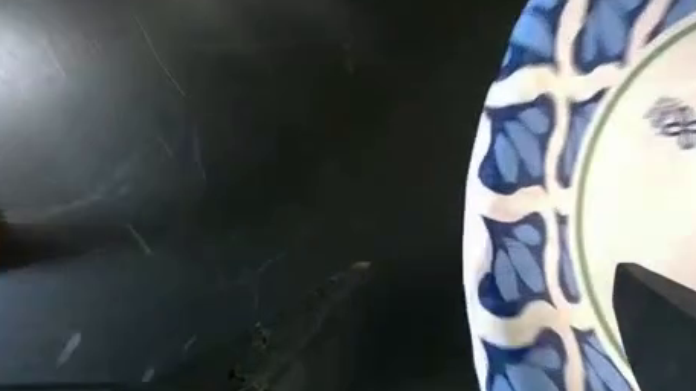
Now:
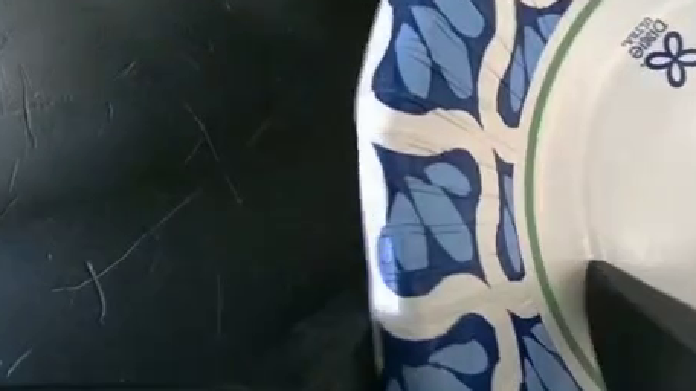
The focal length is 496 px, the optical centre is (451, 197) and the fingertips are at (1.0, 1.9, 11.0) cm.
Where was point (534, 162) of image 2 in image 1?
[582, 209]
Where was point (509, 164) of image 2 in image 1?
[564, 215]
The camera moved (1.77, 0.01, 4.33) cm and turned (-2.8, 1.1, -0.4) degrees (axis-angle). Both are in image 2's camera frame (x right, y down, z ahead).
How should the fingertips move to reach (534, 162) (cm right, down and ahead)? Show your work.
In image 1: (582, 209)
Lens distortion: small
With the camera's turn undone = (582, 209) rotated by (2.8, -1.1, 0.4) degrees = (572, 186)
Shift in x = 572 - 534 = 38 px
Pixels from centre = 572 - 451 = 121 px
Depth = (focal length × move right - pixels from centre × move ahead) / shift = (496 × 1.77 - 121 × 4.33) / 38 = (877.92 - 523.93) / 38 = 353.99 / 38 = 9.3 cm
Right of the camera = (x - centre x) × depth / focal length = (534 - 451) × 9.3 / 496 = 1.6 cm
Down from the camera = (y - centre y) × depth / focal length = (162 - 197) × 9.3 / 496 = -0.7 cm
Offset = (right, down, depth) - fingertips = (1.6, -0.7, 9.3) - (1.0, 1.9, 11.0) = (0.6, -2.6, -1.7) cm
Between the fingers? no
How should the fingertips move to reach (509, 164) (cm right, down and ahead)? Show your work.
In image 1: (564, 215)
Lens distortion: small
With the camera's turn undone = (564, 215) rotated by (2.8, -1.1, 0.4) degrees = (554, 191)
Shift in x = 554 - 509 = 45 px
Pixels from centre = 554 - 451 = 103 px
Depth = (focal length × move right - pixels from centre × move ahead) / shift = (496 × 1.77 - 103 × 4.33) / 45 = (877.92 - 445.99) / 45 = 431.93 / 45 = 9.6 cm
Right of the camera = (x - centre x) × depth / focal length = (509 - 451) × 9.6 / 496 = 1.1 cm
Down from the camera = (y - centre y) × depth / focal length = (164 - 197) × 9.6 / 496 = -0.6 cm
Offset = (right, down, depth) - fingertips = (1.1, -0.6, 9.6) - (1.0, 1.9, 11.0) = (0.1, -2.5, -1.4) cm
Between the fingers? no
